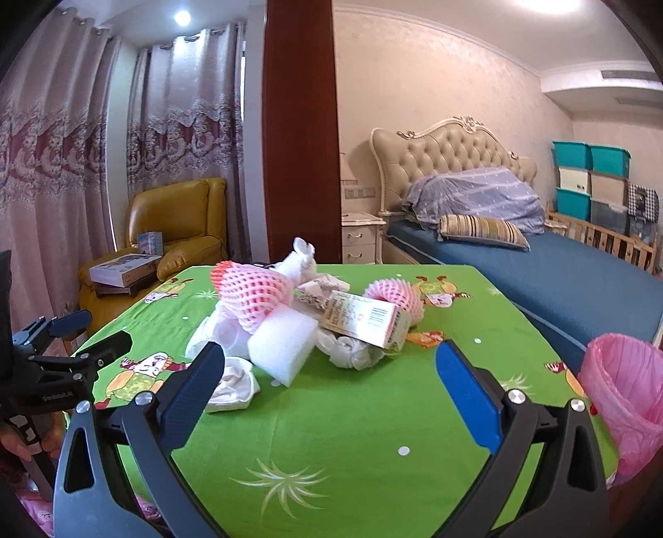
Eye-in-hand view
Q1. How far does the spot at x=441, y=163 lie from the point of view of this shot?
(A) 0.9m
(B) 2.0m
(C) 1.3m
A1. (B)

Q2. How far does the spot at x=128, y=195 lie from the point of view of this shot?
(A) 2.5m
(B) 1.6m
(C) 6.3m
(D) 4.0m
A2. (B)

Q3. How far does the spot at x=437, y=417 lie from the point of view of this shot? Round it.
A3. 0.2m.

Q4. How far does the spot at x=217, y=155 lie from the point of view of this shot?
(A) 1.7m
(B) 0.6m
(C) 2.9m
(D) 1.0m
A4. (A)

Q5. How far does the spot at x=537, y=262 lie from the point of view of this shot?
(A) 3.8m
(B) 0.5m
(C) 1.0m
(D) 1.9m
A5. (C)

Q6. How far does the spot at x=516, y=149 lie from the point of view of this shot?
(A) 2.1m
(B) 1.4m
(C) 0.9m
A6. (A)

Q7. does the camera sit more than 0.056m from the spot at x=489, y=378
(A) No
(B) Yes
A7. (B)

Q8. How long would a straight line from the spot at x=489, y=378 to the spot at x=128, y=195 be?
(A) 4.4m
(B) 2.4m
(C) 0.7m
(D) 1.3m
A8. (B)

